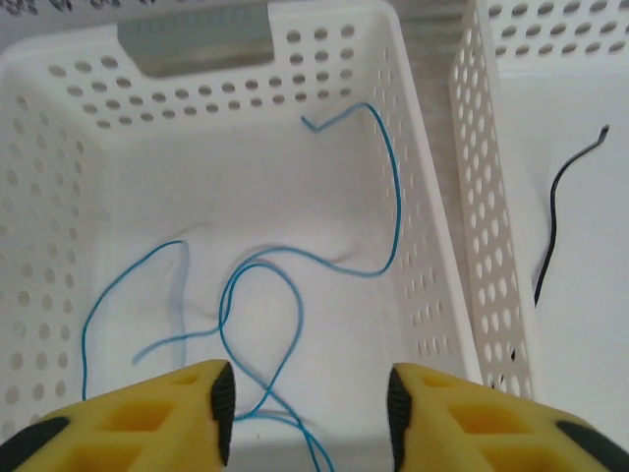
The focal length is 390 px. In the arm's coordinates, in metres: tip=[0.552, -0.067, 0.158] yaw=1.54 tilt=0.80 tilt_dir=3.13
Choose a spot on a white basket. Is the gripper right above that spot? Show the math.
White basket: pixel (532, 105)
Where the gripper would land: (315, 380)
Offset right in the picture ~ 0.148 m
Offset up in the picture ~ 0.177 m
Picture right, in the arm's axes = (cos(yaw), sin(yaw)) = (cos(1.54), sin(1.54)) = (0.031, 1.000)
Picture up, in the arm's axes = (-sin(yaw), cos(yaw)) = (-1.000, 0.031)
Move = offset right * picture right + offset up * picture up = 0.148 * (0.031, 1.000) + 0.177 * (-1.000, 0.031) = (-0.172, 0.153) m
New position = tip + move = (0.552, -0.067) + (-0.172, 0.153) = (0.380, 0.086) m
Distance to move = sqrt((-0.172)**2 + 0.153**2) = 0.230 m
Lined up (within 0.02 m)? 0.230 >= 0.02, so no
